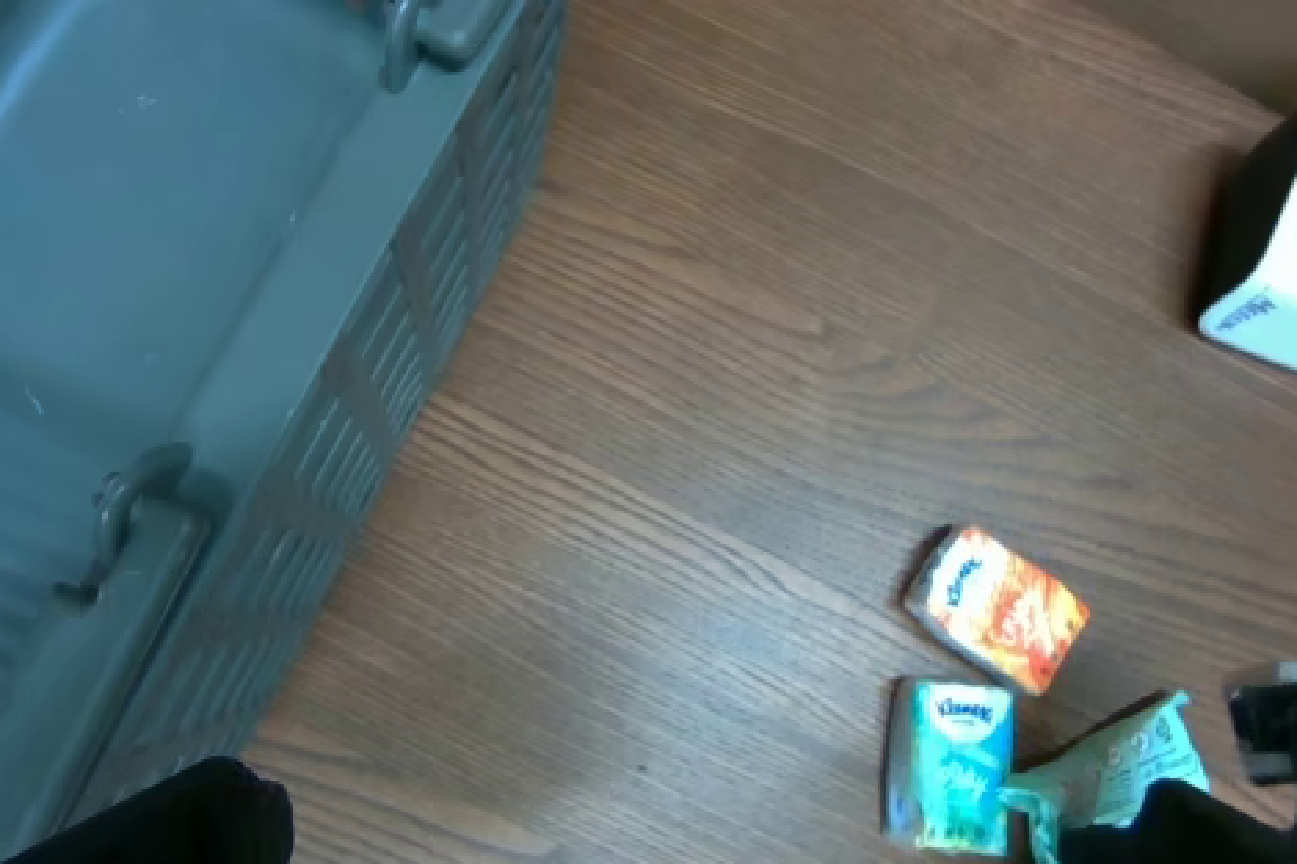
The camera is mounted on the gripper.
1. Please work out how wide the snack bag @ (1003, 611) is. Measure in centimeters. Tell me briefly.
5.4 cm, roughly.
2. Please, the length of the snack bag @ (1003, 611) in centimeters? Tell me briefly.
It's about 7.7 cm long.
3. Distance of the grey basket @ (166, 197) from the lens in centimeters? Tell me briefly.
39.3 cm.
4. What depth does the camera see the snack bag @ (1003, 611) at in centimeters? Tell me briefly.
Looks like 42.1 cm.
